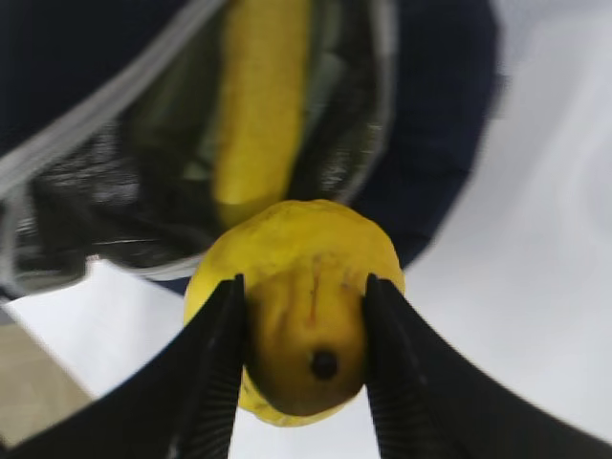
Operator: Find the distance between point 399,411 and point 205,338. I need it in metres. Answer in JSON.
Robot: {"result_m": 0.037}
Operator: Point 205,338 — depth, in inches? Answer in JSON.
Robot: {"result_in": 3.4}
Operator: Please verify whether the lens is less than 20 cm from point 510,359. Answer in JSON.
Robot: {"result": false}
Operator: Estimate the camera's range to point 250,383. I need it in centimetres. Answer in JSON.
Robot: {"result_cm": 11.2}
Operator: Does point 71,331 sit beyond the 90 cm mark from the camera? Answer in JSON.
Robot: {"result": false}
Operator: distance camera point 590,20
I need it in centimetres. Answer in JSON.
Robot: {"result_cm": 24.4}
